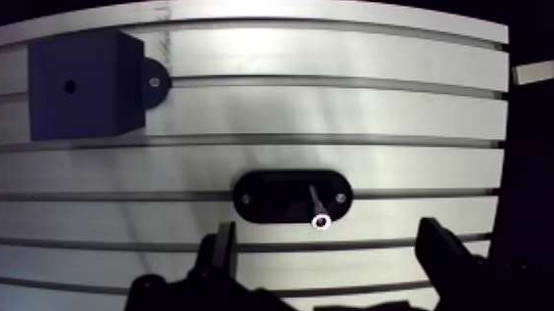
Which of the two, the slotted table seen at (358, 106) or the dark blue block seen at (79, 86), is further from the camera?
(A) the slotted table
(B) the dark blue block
A

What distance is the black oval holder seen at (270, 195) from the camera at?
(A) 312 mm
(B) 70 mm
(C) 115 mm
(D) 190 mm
A

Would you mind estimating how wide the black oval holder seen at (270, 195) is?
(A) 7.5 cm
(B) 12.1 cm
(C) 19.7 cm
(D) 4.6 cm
D

